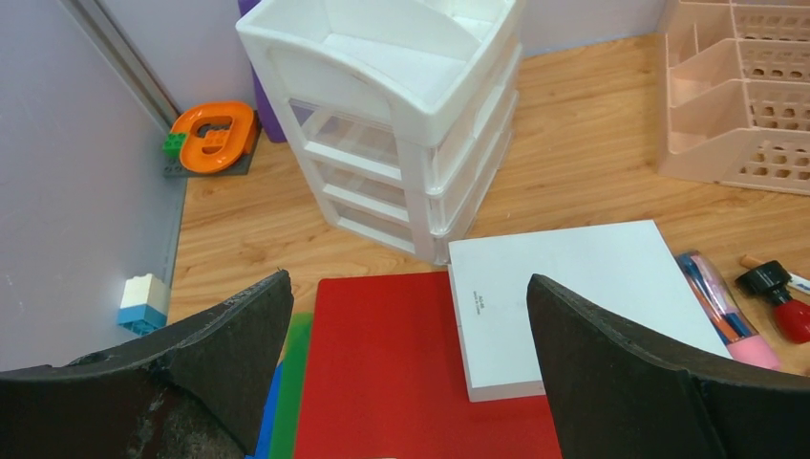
Q1. Measured from the camera, what are the coordinates of the red folder along x right, y down, z forward? Please use cm.
A1. (-2.4, 15.9, 37.8)

Q2. Please provide the x, y, z coordinates, in cm, of the white book in a frame centered at the closed fingertips of the gripper and aligned with the camera (x right, y down, z forward).
A2. (19.7, 0.9, 26.0)

